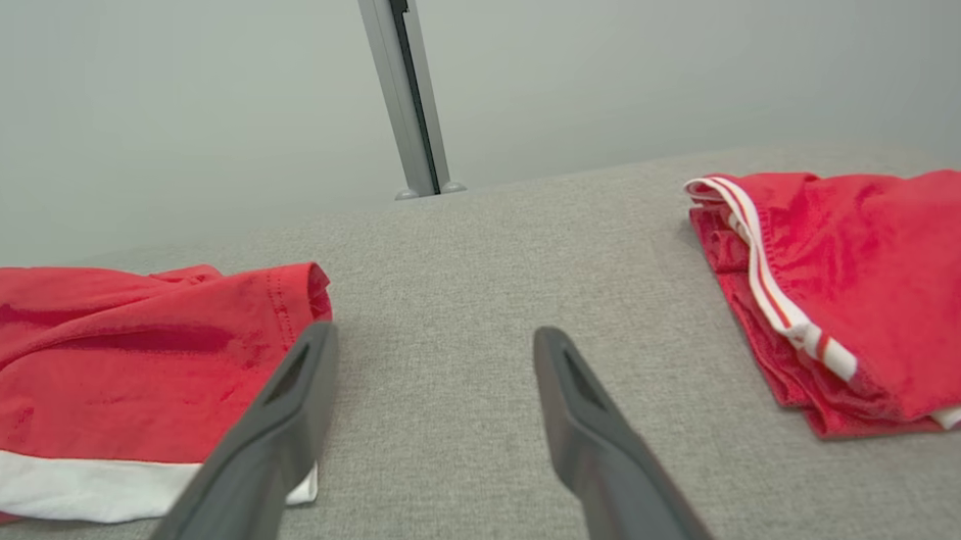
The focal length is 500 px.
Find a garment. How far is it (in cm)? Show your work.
Position in the image: (87, 372)
Edge pixels: (88, 268), (92, 519)
Apparent size = sqrt((92 - 88)**2 + (519 - 268)**2) = 251 px
True size ~ 11.9 cm
Depth = focal length * true size / apparent size = 500 * 11.9 / 251 = 23.7 cm
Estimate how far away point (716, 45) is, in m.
0.58
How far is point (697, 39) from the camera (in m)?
0.58
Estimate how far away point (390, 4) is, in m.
0.60
